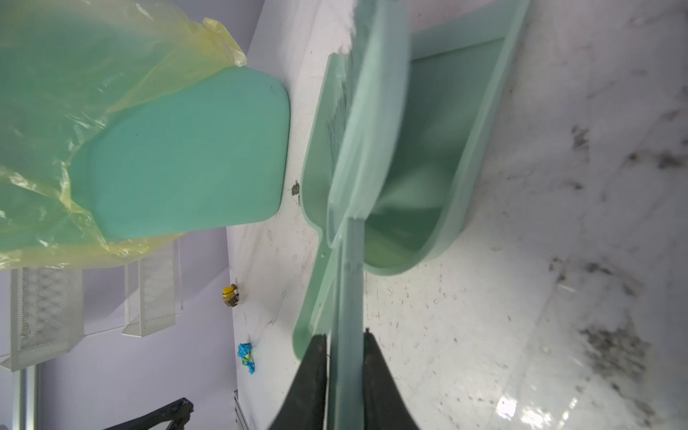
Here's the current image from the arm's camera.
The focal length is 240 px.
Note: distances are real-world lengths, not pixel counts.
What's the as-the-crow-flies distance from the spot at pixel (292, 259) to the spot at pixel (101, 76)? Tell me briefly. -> 23 cm or so.
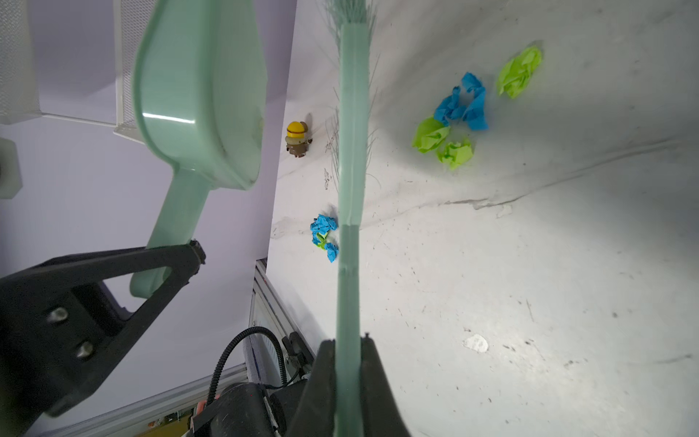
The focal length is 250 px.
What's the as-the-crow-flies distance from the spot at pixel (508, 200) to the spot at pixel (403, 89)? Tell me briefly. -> 14 cm or so.
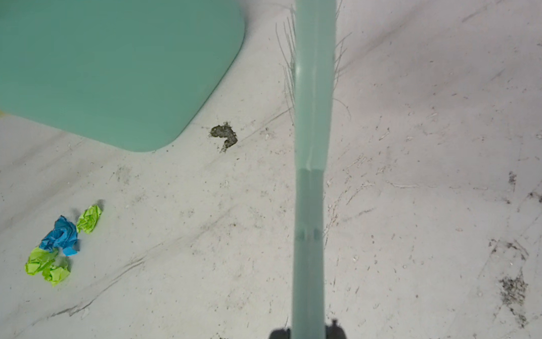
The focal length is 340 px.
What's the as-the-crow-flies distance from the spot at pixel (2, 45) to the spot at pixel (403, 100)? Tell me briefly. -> 26 cm or so.
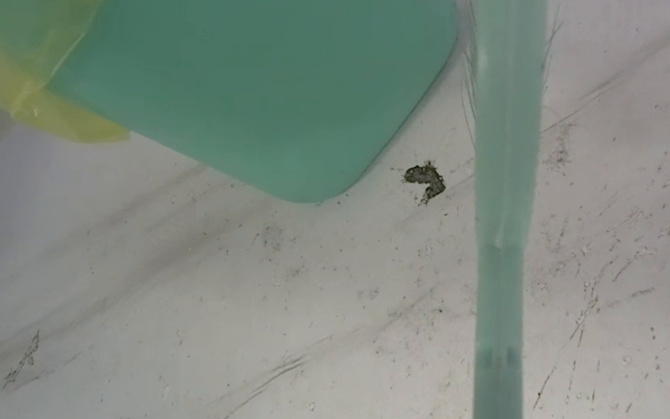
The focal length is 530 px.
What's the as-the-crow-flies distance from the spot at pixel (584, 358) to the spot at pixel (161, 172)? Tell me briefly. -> 38 cm or so.
